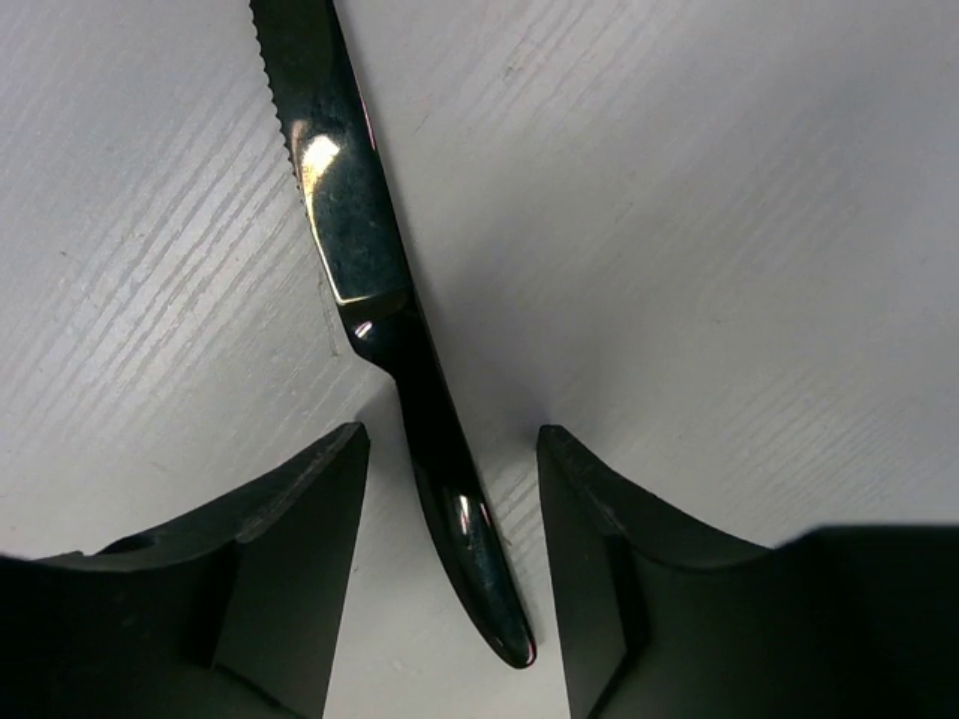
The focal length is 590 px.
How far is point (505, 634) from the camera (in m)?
0.165
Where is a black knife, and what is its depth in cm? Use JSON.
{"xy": [318, 101], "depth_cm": 12.0}
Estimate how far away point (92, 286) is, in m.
0.134
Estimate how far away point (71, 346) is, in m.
0.139
